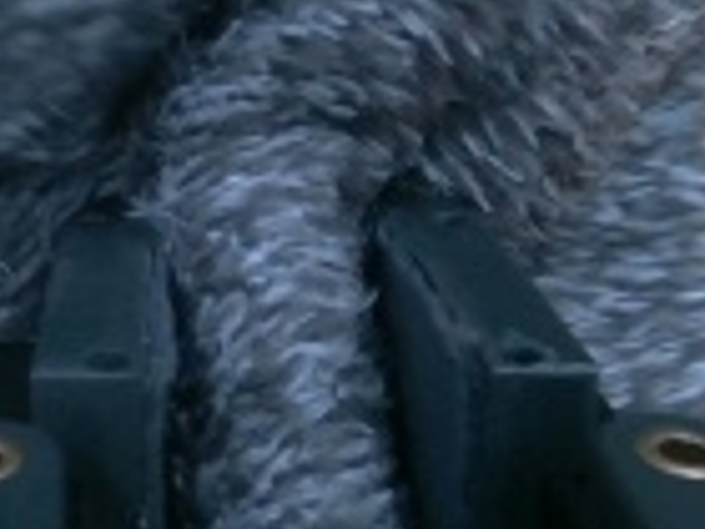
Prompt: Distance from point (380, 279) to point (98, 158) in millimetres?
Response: It comes to 24 mm.

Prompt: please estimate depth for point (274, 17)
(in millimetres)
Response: I'd estimate 86 mm.

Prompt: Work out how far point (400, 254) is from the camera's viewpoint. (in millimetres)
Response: Estimated at 86 mm.

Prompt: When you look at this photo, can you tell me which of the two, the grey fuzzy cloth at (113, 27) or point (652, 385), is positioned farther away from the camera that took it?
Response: Point (652, 385) sits farther back.

